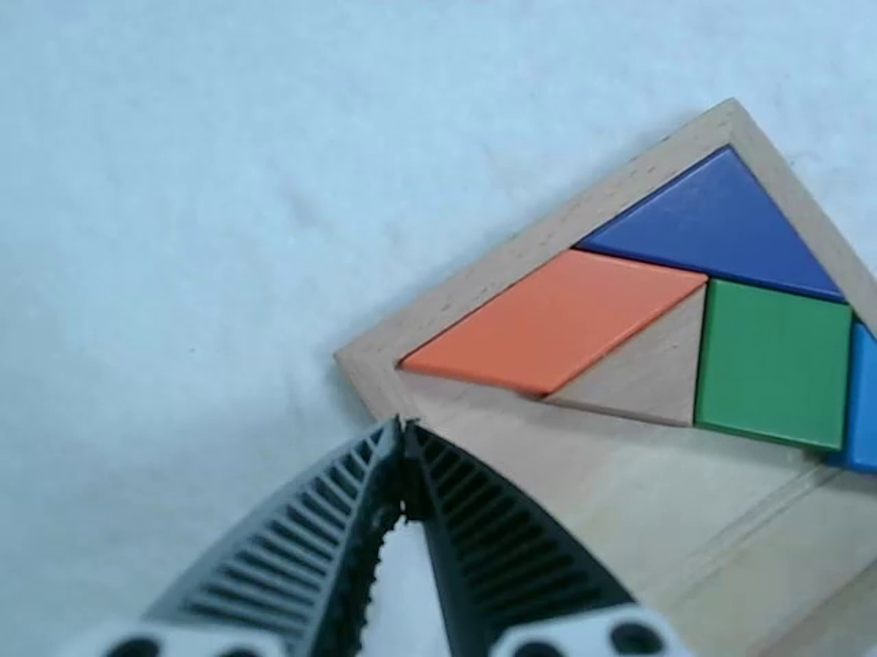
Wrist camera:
In a horizontally flipped print of this photo, which half, left or right, should you tell a friend to check for the green square? Left.
If the photo is revealed on screen with a downward wipe, which of the blue triangle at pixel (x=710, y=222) or the green square shows up first? The blue triangle.
To drop the green square out of the shot soonest, which way should the camera pan, right or left? Left.
If y counts upward from the bottom of the image, does min(y of the green square, y of the blue triangle) equal the y of the green square? Yes.
In photo terms, if a rope tied to the blue triangle is pulled rightwards, does the blue triangle move toward the centre or away from the centre? Away from the centre.
